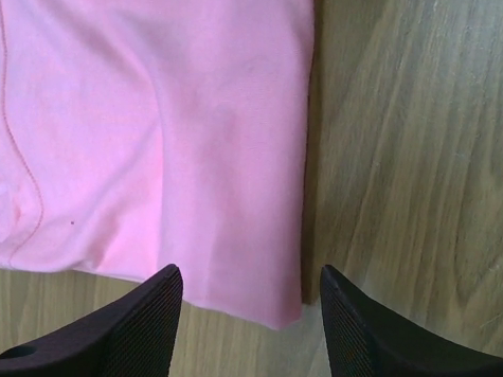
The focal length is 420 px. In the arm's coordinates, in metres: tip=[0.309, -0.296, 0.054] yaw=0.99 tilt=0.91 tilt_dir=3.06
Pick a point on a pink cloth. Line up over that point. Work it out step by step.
Pink cloth: at (117, 105)
Going straight down, the gripper lands at: (278, 263)
Offset right in the image ≈ -0.093 m
Offset up in the image ≈ 0.071 m
Image right, in the arm's axes = (cos(yaw), sin(yaw)) = (cos(0.99), sin(0.99)) = (0.549, 0.836)
Image up, in the arm's axes = (-sin(yaw), cos(yaw)) = (-0.836, 0.549)
Move = offset right × image right + offset up × image up = -0.093 × (0.549, 0.836) + 0.071 × (-0.836, 0.549) = (-0.110, -0.039) m
Goal = tip + move = (0.309, -0.296) + (-0.110, -0.039) = (0.199, -0.335) m
Length of the move = √((-0.110)² + (-0.039)²) = 0.117 m
Lined up before moving (within 0.02 m)? 0.117 ≥ 0.02, so no
